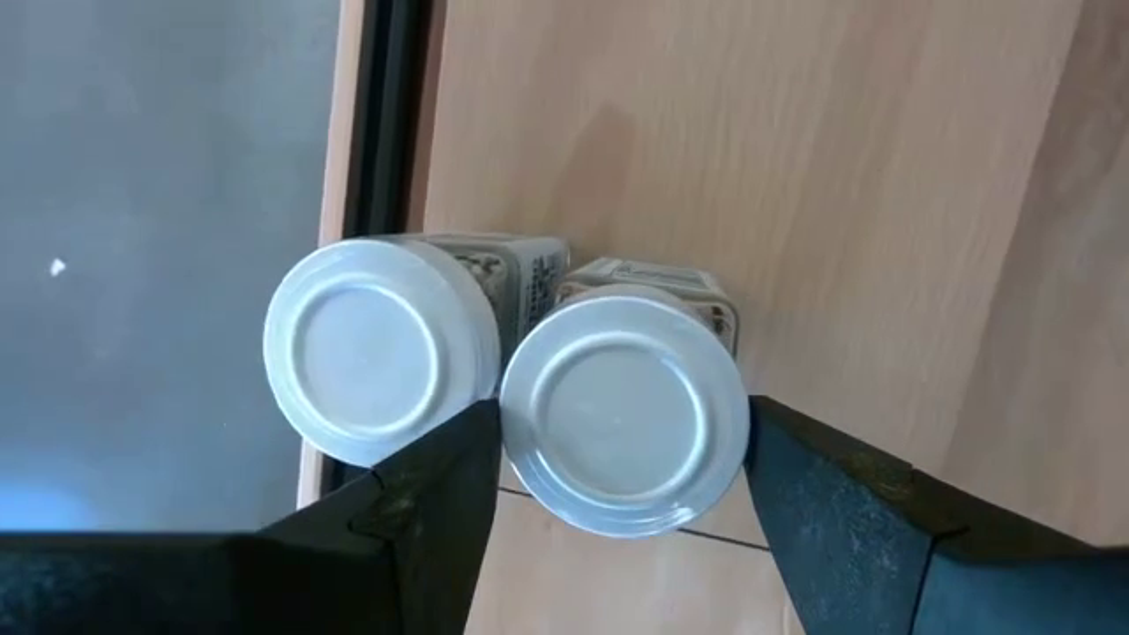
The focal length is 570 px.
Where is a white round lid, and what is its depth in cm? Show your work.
Position in the image: (625, 399)
Endpoints: (536, 327), (712, 503)
Size in pixels = sqrt((712 - 536)^2 + (503 - 327)^2) = 249 px
True size ≈ 4.5 cm
Depth = focal length * true size / size in pixels = 570 * 4.5 / 249 = 10.3 cm
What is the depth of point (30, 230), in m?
0.312
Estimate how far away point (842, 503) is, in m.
0.072
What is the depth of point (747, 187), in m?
0.192
